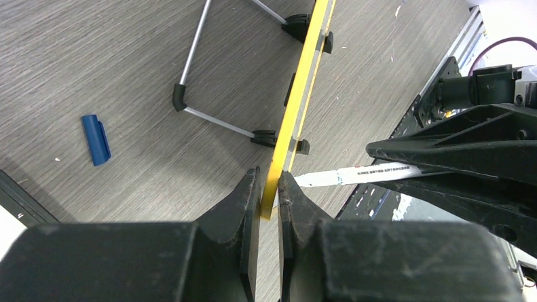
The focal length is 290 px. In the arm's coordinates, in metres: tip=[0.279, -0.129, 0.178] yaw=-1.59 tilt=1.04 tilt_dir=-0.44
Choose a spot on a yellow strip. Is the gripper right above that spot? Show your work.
Yellow strip: pixel (271, 186)
Where the gripper would land: (171, 164)
Error right in the image ≈ -0.007 m (as if seen from straight overhead; perspective puts the point's pixel right of the landing spot)
Error up in the image ≈ -0.003 m
Image right, in the arm's axes = (cos(yaw), sin(yaw)) = (cos(-1.59), sin(-1.59)) = (-0.019, -1.000)
Image up, in the arm's axes = (-sin(yaw), cos(yaw)) = (1.000, -0.019)
Move = error right * image right + error up * image up = -0.007 * (-0.019, -1.000) + (-0.003) * (1.000, -0.019) = (-0.003, 0.007) m
Goal = tip + move = (0.279, -0.129) + (-0.003, 0.007) = (0.276, -0.122) m
Distance to move = sqrt((-0.003)^2 + 0.007^2) = 0.008 m
Lined up (within 0.02 m)? 0.008 < 0.02, so yes
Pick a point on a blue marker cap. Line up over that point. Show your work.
Blue marker cap: pixel (93, 125)
Where the gripper would land: (171, 164)
Error right in the image ≈ -0.068 m
Error up in the image ≈ 0.034 m
Image right, in the arm's axes = (cos(yaw), sin(yaw)) = (cos(-1.59), sin(-1.59)) = (-0.019, -1.000)
Image up, in the arm's axes = (-sin(yaw), cos(yaw)) = (1.000, -0.019)
Move = error right * image right + error up * image up = -0.068 * (-0.019, -1.000) + 0.034 * (1.000, -0.019) = (0.035, 0.067) m
Goal = tip + move = (0.279, -0.129) + (0.035, 0.067) = (0.314, -0.062) m
Distance to move = sqrt(0.035^2 + 0.067^2) = 0.076 m
Lined up before the move (within 0.02 m)? 0.076 >= 0.02, so no
